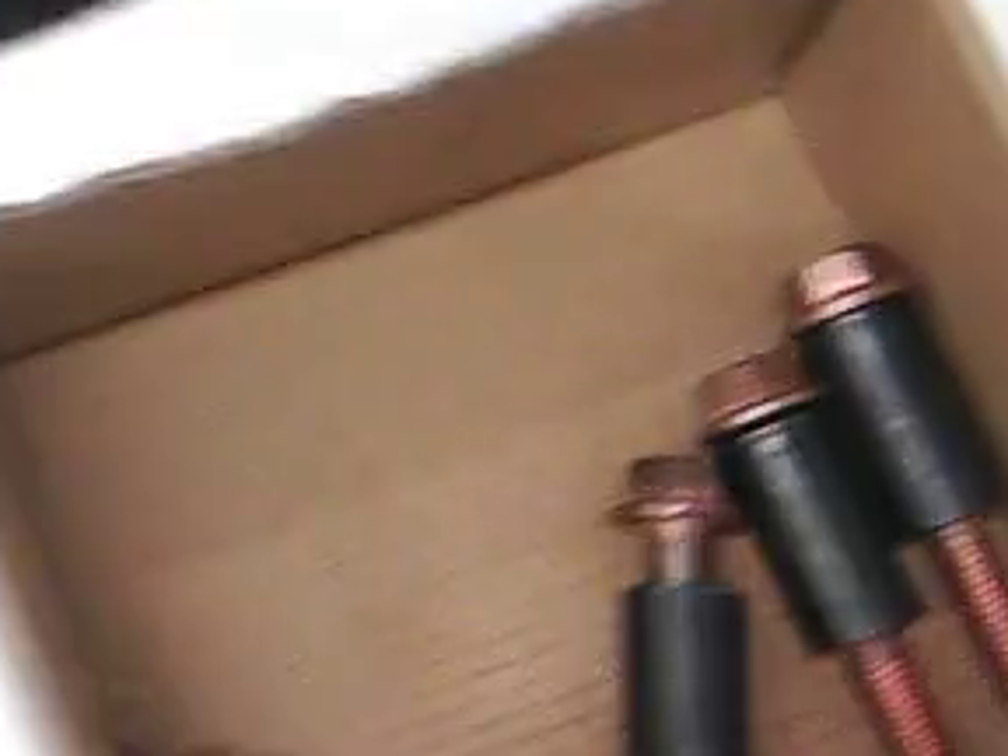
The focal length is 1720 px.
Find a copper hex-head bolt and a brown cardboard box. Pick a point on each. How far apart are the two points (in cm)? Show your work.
Copper hex-head bolt: pixel (775, 453), depth ~ 25.8 cm
Brown cardboard box: pixel (292, 404), depth ~ 26.4 cm
Difference across the image ~ 7.3 cm
Depth difference = 26.4 - 25.8 = 0.6 cm
Distance = sqrt(difference across the image**2 + depth difference**2) = sqrt(7.3**2 + 0.6**2) = 7.3 cm
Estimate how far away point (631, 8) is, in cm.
23.6
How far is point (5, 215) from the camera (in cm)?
22.7
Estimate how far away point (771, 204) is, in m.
0.271
